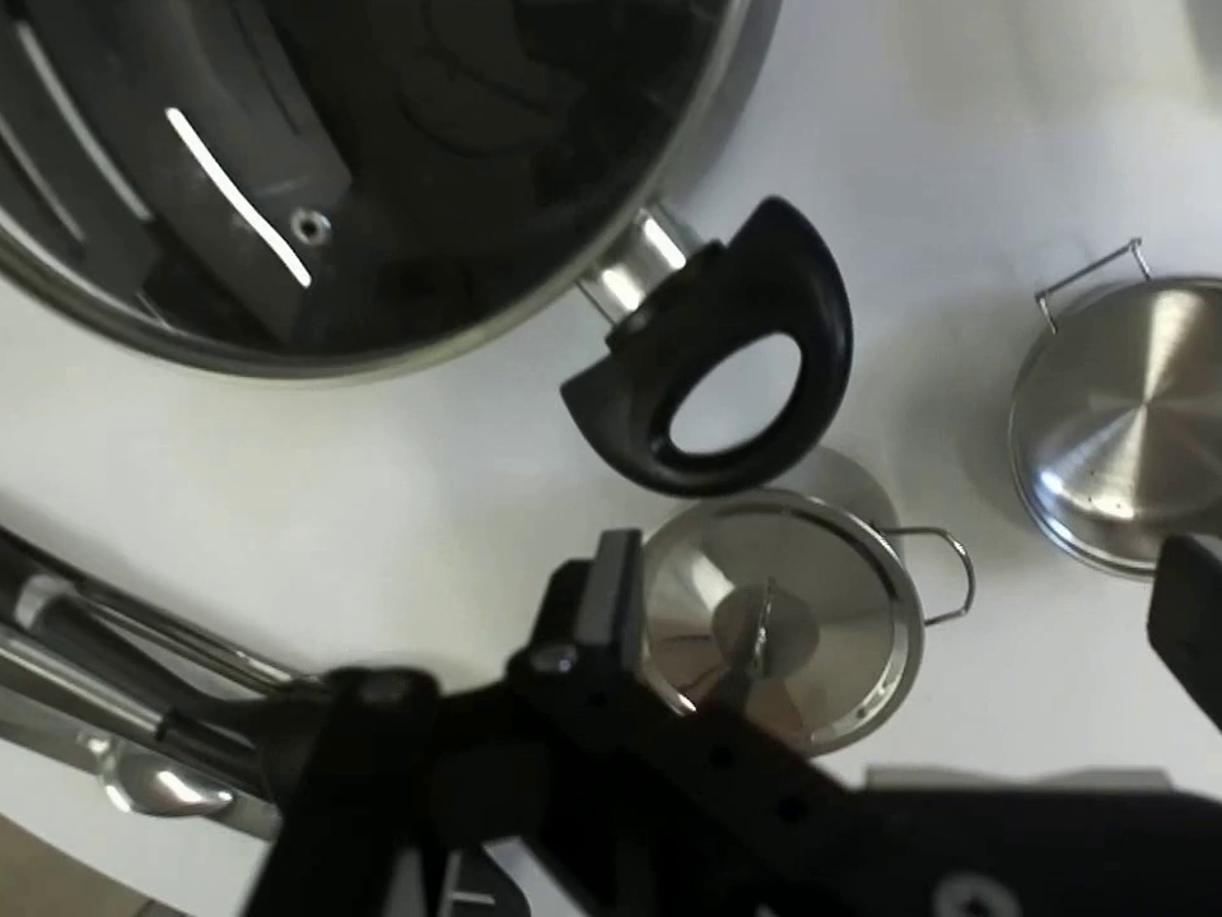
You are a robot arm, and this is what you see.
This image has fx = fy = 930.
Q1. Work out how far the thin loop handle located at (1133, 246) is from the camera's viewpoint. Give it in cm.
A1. 30.7 cm, roughly.

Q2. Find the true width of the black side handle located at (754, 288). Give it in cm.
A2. About 7.6 cm.

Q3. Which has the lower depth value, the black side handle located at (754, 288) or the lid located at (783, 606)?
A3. It's the black side handle.

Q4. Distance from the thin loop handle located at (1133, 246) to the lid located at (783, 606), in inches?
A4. About 6.5 in, straight-line.

